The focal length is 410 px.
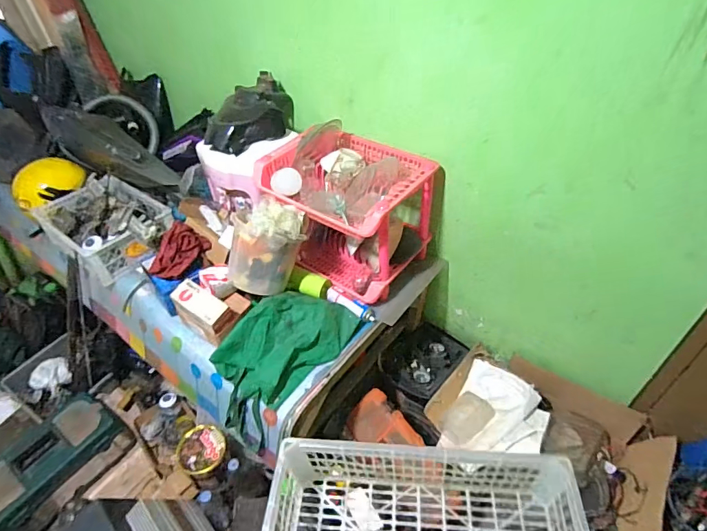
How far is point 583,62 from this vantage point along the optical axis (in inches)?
33.63

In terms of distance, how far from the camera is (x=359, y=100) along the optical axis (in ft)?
4.057

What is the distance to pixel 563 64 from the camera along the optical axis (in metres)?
0.882

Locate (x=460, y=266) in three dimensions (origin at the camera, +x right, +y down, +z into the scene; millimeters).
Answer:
(355, 3, 1373)

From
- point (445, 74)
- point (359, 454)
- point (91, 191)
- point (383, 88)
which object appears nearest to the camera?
point (359, 454)

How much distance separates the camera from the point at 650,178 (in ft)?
2.868

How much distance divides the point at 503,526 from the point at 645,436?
3.006 ft

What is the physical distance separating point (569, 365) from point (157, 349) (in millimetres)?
1336

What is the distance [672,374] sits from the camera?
45.63 inches

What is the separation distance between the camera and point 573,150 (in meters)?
0.952

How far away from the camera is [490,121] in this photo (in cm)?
105.3

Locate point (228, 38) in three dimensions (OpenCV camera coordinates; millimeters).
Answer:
(-523, -953, 1734)

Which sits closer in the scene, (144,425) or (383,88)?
(383,88)

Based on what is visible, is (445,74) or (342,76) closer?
(445,74)

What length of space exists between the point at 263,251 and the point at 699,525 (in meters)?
1.339

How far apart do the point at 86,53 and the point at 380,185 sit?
1.513m

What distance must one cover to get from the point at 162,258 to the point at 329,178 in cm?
54.2

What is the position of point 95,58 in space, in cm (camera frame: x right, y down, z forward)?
(-111.7, -89.4, 179.0)

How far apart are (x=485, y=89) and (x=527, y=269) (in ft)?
1.724

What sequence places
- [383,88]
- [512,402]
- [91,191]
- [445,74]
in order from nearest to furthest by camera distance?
1. [445,74]
2. [383,88]
3. [512,402]
4. [91,191]

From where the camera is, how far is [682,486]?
1109mm

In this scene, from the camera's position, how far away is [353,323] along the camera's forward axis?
117.9 cm
